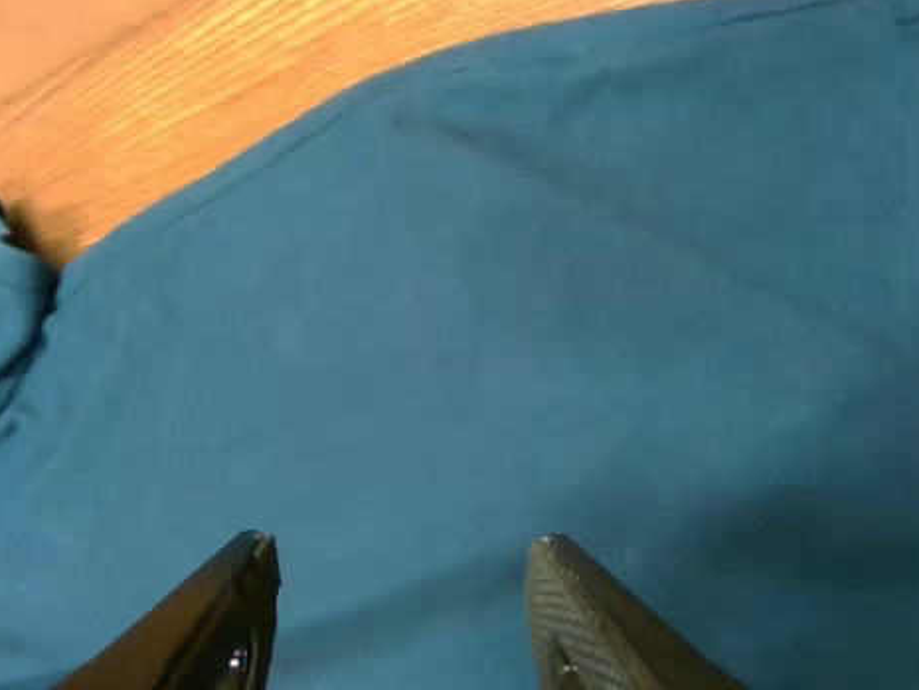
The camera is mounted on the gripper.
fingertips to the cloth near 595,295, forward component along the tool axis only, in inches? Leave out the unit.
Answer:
4.7
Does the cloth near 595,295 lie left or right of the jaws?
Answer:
right
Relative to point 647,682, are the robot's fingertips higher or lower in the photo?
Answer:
higher
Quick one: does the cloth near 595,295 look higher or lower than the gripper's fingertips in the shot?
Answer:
higher
